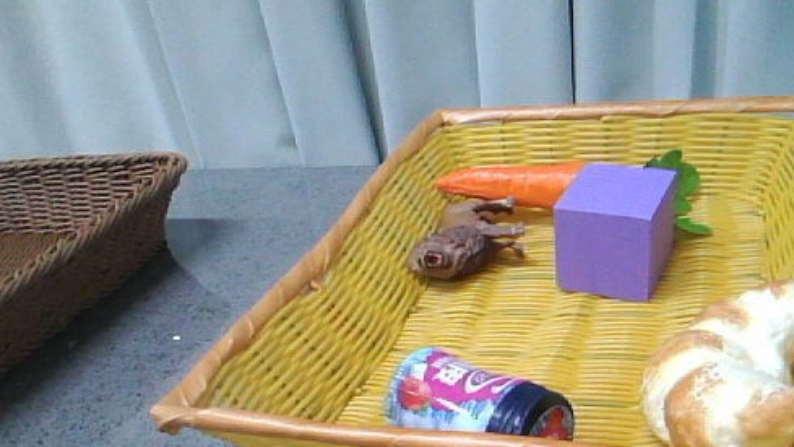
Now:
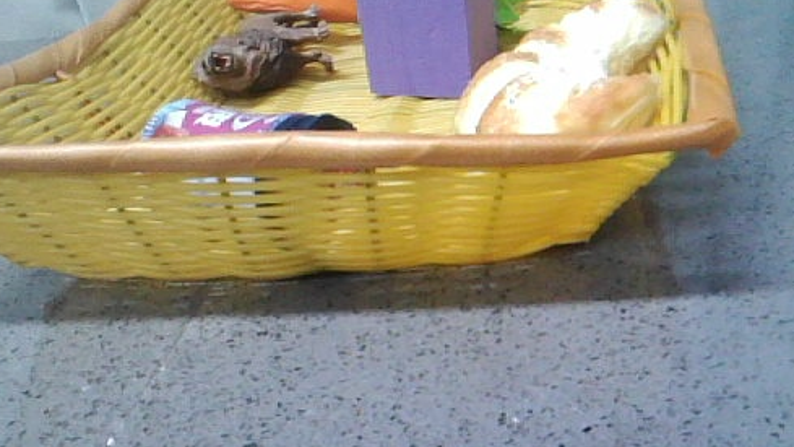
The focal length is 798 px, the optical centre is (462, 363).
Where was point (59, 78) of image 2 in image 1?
[312, 288]
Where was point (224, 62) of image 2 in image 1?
[436, 260]
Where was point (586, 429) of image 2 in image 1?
out of view
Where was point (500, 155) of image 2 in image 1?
out of view
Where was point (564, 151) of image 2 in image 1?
out of view
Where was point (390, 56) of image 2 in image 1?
[578, 263]
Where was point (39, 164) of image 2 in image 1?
[331, 441]
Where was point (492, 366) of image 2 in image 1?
out of view
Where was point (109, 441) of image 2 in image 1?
out of view
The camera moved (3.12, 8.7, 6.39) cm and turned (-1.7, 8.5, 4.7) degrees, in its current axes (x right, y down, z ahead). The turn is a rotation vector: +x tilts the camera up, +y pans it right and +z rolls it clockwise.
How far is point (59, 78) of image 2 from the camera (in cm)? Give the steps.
Match in image 1: (312, 288)
Lens distortion: small
With the camera's turn undone = (312, 288) rotated by (1.7, -8.5, -4.7) degrees = (177, 279)
Parallax in y = 279 - 78 = 201 px
Pixels from centre = 279 - 363 = -84 px
Depth = (focal length × move down - pixels from centre × move ahead) / parallax = (798 × 8.7 - (-84) × 6.39) / 201 = (6942.6 - (-536.76)) / 201 = 7479.36 / 201 = 37.2 cm
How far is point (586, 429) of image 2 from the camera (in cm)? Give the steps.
Match in image 1: out of view, so can't triangulate
Estimated depth ≈ 21.8 cm
